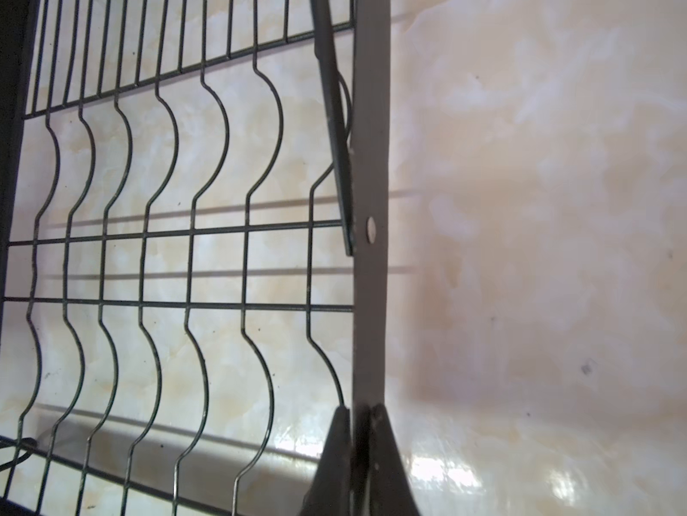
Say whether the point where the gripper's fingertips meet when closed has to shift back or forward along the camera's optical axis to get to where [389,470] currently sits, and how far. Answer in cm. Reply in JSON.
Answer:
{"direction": "back", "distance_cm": 2.8}

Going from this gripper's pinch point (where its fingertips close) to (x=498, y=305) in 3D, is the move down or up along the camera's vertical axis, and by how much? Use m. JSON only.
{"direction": "up", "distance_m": 0.031}

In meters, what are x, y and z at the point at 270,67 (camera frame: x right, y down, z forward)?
(-0.044, -0.108, 0.178)

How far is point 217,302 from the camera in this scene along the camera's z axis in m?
0.177

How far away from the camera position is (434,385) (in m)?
0.137

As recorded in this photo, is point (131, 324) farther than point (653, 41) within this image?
Yes

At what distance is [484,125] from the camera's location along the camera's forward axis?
13.9cm

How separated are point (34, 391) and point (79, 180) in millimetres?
153

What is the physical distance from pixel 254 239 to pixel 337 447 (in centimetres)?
12.4

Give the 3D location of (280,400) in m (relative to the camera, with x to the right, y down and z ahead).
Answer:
(-0.035, 0.074, 0.162)

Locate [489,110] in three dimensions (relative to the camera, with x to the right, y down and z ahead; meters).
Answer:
(0.071, -0.067, 0.138)

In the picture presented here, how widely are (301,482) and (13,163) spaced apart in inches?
13.12

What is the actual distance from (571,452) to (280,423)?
5.45 inches

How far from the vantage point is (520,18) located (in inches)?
5.41

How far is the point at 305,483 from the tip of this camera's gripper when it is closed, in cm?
8.9

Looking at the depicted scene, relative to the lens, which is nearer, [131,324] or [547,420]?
[547,420]

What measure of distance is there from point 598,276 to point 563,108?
2.84 inches

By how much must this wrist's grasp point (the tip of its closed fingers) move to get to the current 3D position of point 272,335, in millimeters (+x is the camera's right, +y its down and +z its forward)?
(-43, -10, 72)

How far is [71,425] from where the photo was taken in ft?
0.691

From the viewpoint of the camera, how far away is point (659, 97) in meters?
0.116

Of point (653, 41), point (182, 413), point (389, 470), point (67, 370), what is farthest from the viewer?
point (67, 370)

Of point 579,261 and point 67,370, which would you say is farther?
point 67,370

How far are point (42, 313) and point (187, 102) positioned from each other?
188mm

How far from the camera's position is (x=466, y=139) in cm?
14.1

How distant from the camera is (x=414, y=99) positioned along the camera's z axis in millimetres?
151

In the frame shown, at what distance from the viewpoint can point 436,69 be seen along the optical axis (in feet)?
0.489

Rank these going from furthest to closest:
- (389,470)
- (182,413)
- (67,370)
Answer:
(67,370), (182,413), (389,470)
